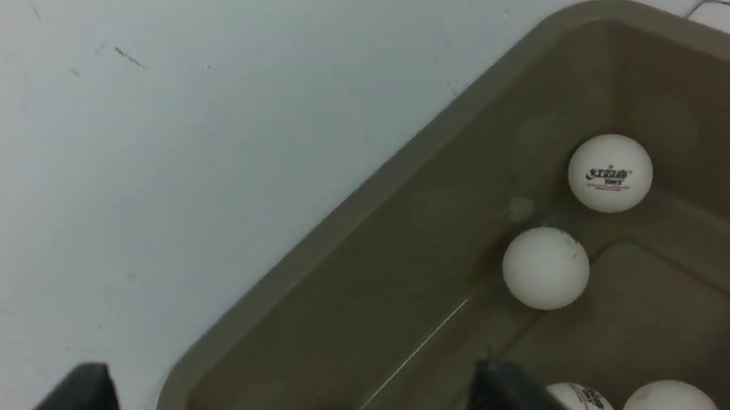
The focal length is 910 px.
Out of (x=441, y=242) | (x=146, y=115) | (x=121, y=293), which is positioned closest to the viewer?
(x=146, y=115)

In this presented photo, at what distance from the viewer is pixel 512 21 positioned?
0.45m

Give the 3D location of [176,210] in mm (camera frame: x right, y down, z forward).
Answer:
(-74, 2, 356)

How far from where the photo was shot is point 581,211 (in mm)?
500

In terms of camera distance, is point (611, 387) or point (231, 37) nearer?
point (231, 37)

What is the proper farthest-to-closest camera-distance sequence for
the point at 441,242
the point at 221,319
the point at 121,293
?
the point at 441,242 → the point at 221,319 → the point at 121,293

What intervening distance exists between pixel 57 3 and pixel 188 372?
0.18 meters

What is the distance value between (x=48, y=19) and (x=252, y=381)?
0.19 meters

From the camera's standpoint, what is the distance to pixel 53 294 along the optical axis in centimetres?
33.4

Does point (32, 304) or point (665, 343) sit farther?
point (665, 343)

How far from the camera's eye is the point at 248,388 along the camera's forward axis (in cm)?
40.4

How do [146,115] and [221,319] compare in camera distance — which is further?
[221,319]

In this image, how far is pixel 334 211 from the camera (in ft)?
1.39

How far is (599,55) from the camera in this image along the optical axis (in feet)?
1.51

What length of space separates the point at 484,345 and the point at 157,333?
0.551 ft

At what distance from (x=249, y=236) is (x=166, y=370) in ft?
0.23

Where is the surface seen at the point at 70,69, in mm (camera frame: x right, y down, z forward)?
(-96, -44, 290)

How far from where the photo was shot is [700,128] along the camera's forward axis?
449mm

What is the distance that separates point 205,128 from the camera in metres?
0.34

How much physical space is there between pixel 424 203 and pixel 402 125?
38 millimetres

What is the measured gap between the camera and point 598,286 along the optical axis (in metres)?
0.47

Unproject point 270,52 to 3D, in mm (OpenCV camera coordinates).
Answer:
(-36, -59, 348)

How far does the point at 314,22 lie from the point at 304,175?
7.2 centimetres
